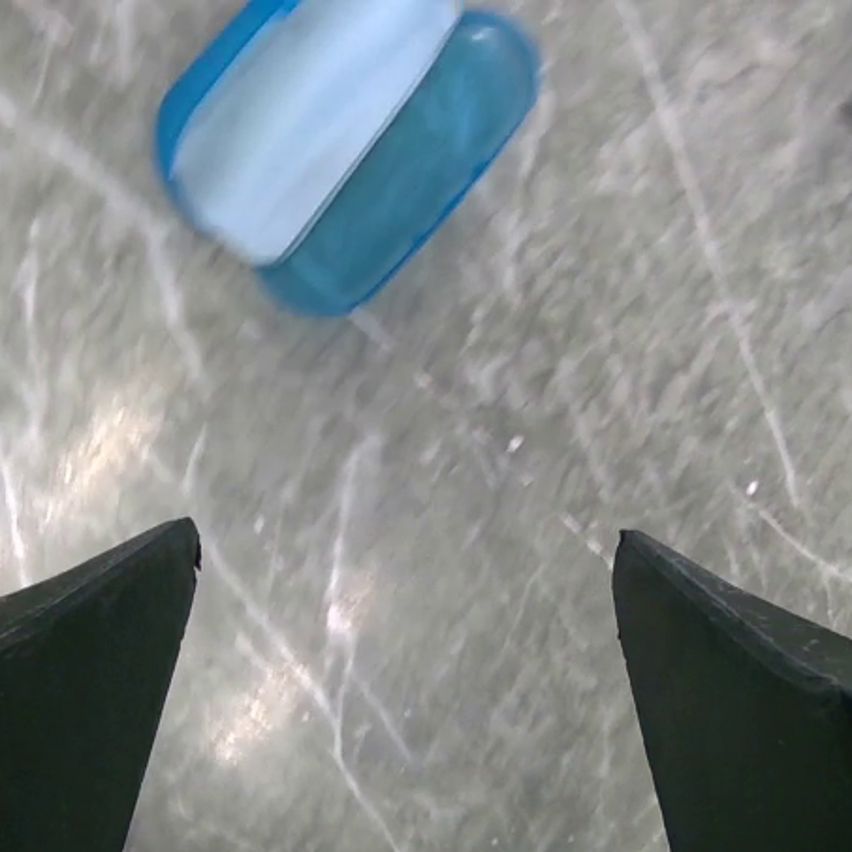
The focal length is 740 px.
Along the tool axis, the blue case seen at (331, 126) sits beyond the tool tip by 22 cm.
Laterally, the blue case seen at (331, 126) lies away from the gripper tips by 4 cm left.
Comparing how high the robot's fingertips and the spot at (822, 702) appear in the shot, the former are higher.
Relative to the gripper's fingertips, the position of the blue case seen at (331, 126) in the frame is higher.
